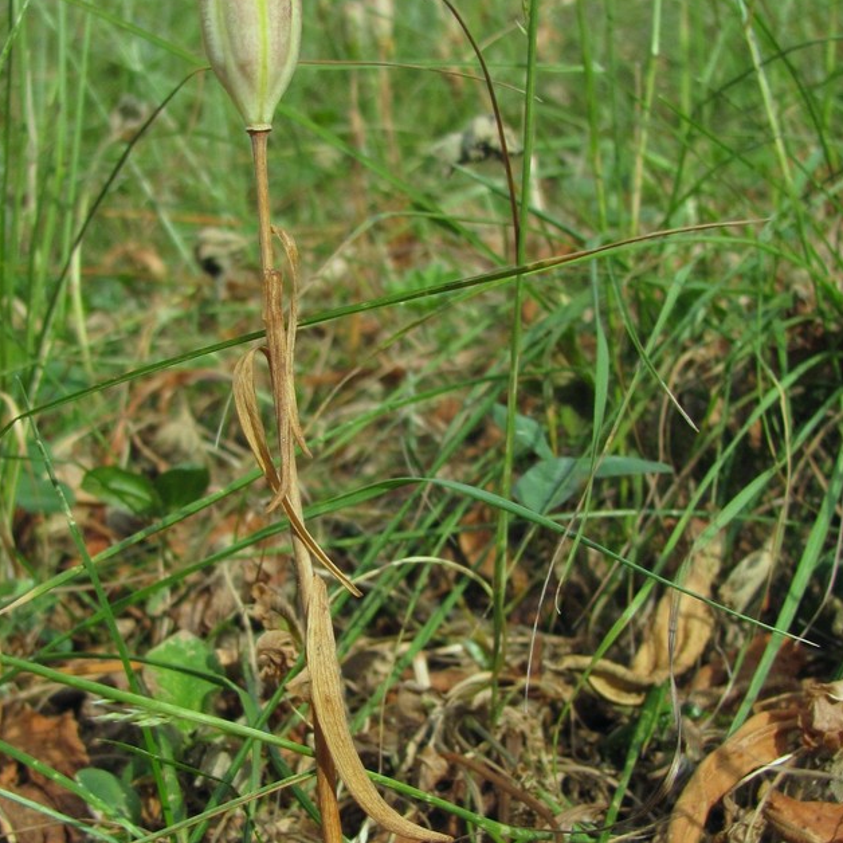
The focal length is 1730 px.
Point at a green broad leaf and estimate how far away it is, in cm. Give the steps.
Location: (573, 478)
Opposite edges: (514, 493), (669, 465)
Apparent size = √((669 − 514)² + (493 − 465)²) = 158 px
Physical size ≈ 3.2 cm
Depth = focal length × physical size ÷ apparent size = 1730 × 3.2 ÷ 158 = 35.0 cm
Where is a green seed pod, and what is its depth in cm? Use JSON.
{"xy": [251, 22], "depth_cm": 23.9}
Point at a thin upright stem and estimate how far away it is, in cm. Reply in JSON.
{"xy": [330, 783], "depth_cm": 24.9}
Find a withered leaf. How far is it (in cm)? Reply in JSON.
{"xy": [694, 818], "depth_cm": 32.4}
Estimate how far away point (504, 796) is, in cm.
34.1
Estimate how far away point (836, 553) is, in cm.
34.9
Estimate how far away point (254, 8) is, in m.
0.238
